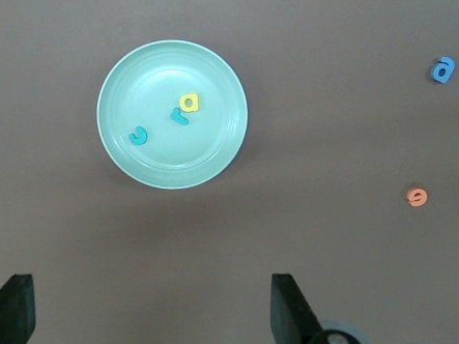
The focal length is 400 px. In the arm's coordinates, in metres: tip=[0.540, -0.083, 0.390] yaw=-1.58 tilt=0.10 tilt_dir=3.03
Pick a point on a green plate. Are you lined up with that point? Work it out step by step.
Green plate: at (179, 156)
Where the gripper would land: (174, 124)
Gap right in the image ≈ 0.006 m
Gap up in the image ≈ -0.046 m
Image right, in the arm's axes = (cos(yaw), sin(yaw)) = (cos(-1.58), sin(-1.58)) = (-0.009, -1.000)
Image up, in the arm's axes = (-sin(yaw), cos(yaw)) = (1.000, -0.009)
Move = gap right * image right + gap up * image up = 0.006 * (-0.009, -1.000) + (-0.046) * (1.000, -0.009) = (-0.046, -0.006) m
Goal = tip + move = (0.540, -0.083) + (-0.046, -0.006) = (0.494, -0.089) m
Distance to move = sqrt((-0.046)^2 + (-0.006)^2) = 0.046 m
Lined up (within 0.02 m)? 0.046 >= 0.02, so no
